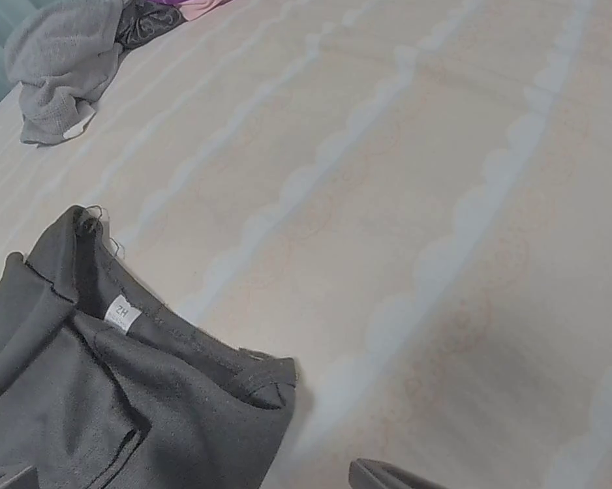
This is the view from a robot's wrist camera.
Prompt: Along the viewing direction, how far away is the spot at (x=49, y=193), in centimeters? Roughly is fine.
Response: 26 cm

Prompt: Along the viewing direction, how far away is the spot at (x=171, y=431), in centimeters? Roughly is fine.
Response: 11 cm

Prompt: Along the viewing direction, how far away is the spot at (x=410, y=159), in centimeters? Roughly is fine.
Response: 17 cm

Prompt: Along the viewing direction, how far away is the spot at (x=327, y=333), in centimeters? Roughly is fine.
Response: 13 cm

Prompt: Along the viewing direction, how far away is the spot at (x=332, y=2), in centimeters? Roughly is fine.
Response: 29 cm

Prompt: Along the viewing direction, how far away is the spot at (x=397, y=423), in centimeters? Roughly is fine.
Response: 10 cm

